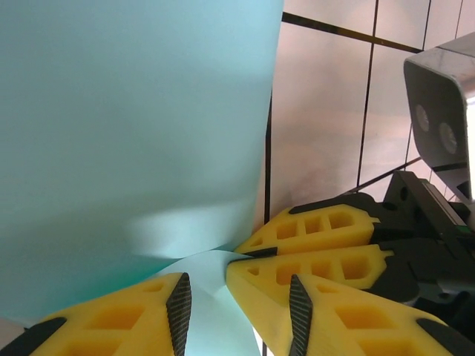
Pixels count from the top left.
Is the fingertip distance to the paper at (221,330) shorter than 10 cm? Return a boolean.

True

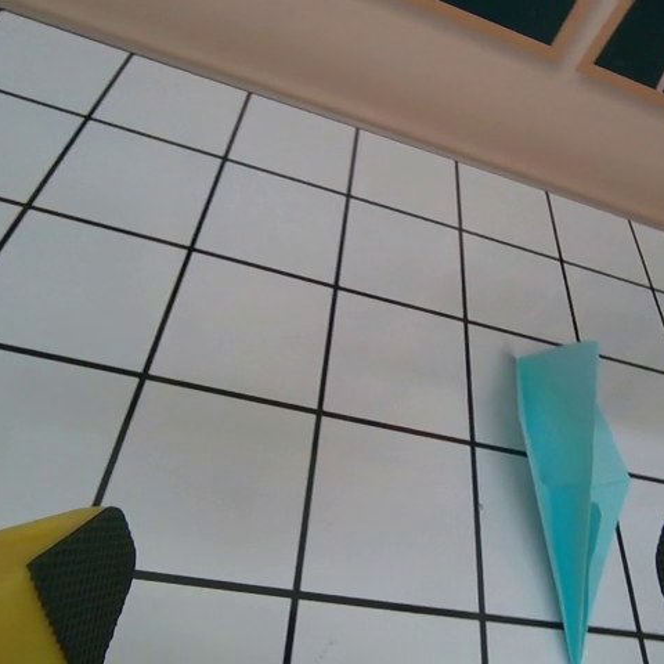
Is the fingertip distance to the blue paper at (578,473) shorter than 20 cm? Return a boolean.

False

